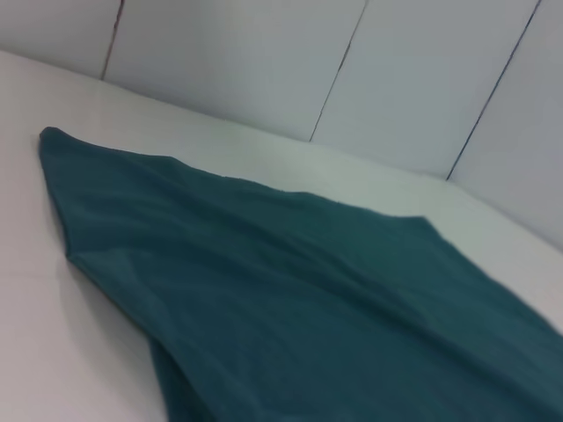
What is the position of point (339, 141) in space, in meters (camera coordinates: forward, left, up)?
(1.065, -0.126, 0.145)

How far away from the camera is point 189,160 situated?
2.173 ft

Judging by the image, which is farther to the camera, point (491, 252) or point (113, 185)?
point (491, 252)

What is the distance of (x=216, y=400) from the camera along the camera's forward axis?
0.265 m

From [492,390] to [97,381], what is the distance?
291 mm

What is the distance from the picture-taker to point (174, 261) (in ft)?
1.359

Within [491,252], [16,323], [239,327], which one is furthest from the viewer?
[491,252]

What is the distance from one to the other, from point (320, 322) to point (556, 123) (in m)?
0.840

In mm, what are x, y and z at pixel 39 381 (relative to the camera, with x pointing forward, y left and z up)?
(263, 115, -81)

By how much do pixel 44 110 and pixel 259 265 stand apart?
1.155 ft

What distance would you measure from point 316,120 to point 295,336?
2.302 feet

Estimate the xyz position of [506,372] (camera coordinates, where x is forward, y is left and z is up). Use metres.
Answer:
(0.427, -0.182, -0.125)

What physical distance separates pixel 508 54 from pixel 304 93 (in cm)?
46.6

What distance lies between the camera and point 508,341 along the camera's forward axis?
50.9 centimetres

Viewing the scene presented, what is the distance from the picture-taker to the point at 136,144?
2.101ft

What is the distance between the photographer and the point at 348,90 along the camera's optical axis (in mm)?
1024

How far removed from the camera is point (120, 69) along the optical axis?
0.858m

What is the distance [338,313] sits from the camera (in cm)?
43.5

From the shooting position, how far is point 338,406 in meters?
0.324

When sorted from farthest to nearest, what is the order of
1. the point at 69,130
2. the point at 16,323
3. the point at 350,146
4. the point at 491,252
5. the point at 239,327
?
the point at 350,146, the point at 491,252, the point at 69,130, the point at 239,327, the point at 16,323

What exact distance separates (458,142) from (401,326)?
83.8cm

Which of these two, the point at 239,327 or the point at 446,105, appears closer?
the point at 239,327

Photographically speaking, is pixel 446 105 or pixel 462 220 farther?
pixel 446 105
